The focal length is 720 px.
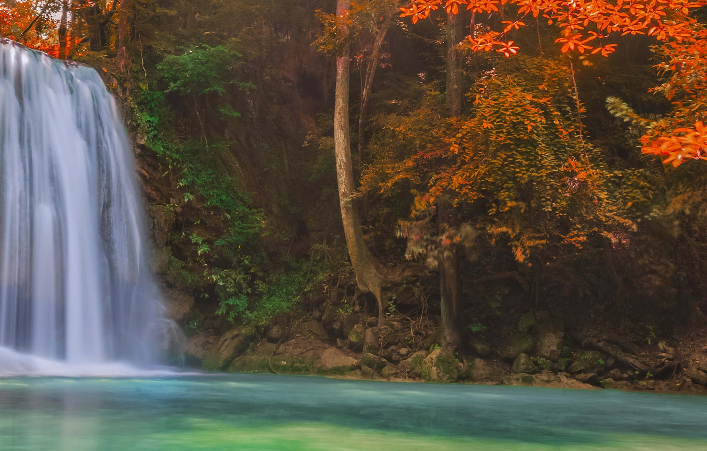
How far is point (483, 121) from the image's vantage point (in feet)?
44.8

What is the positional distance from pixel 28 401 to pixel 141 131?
9.09 m

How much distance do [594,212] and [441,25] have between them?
286 inches

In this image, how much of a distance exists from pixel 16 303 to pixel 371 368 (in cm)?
711

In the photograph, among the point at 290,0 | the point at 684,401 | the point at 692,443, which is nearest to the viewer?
the point at 692,443

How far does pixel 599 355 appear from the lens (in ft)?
48.9

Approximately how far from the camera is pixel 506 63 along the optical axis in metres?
15.6

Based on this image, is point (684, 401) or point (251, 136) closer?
point (684, 401)

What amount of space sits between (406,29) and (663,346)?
8.74 meters

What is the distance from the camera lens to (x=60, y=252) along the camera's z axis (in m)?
14.4

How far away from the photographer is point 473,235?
1476cm

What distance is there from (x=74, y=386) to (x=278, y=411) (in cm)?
377

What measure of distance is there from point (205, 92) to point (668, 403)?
11922 mm

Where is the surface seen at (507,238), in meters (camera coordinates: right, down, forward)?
(3.16, 0.19, 15.45)

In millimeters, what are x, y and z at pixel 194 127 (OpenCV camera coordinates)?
(-4050, -2493, 17771)

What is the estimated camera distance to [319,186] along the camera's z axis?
18747 mm

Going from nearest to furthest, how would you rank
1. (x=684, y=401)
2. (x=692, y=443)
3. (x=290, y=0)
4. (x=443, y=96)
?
(x=692, y=443) < (x=684, y=401) < (x=443, y=96) < (x=290, y=0)

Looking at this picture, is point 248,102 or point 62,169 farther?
point 248,102

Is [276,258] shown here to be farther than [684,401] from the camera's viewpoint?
Yes

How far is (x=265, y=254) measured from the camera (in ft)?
57.5

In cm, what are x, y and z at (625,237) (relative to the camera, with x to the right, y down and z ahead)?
(491, 15, 1368)

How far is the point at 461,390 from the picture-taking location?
42.5 ft

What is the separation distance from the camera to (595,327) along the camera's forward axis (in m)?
15.4
